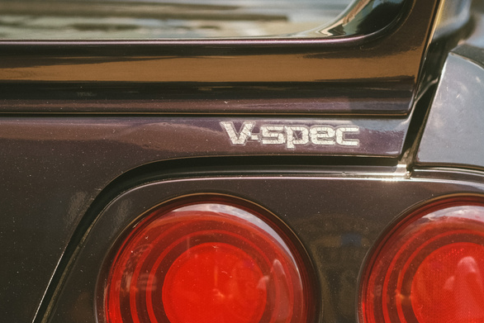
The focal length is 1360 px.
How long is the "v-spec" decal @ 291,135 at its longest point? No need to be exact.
4 in.
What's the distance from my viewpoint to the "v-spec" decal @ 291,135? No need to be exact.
36 in.
